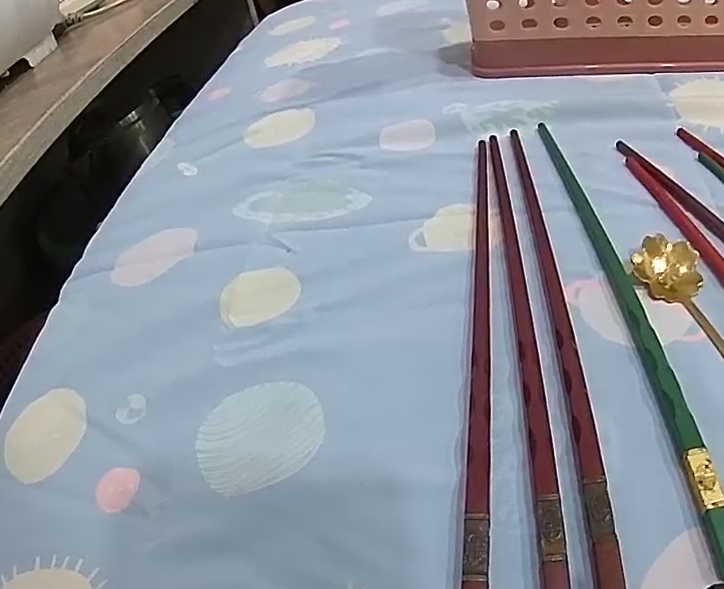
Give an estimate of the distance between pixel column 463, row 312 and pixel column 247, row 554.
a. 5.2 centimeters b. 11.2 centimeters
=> b
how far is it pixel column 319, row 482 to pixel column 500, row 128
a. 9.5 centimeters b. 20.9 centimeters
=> b
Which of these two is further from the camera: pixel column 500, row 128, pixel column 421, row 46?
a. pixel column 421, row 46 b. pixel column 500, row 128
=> a
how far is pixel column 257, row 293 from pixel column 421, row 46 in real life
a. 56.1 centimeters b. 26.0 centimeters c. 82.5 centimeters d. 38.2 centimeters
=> b
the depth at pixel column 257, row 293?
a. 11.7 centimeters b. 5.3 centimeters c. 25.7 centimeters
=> c
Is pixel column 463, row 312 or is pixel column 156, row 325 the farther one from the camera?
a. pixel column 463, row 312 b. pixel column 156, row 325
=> b
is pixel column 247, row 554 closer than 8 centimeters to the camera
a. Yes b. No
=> b
